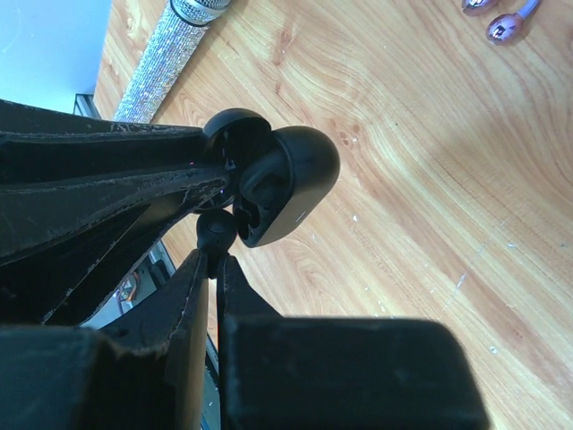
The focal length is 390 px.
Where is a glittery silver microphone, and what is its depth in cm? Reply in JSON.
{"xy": [187, 17], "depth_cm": 31.7}
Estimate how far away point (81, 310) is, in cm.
13.3
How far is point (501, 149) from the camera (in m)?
0.185
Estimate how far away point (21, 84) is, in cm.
61.5
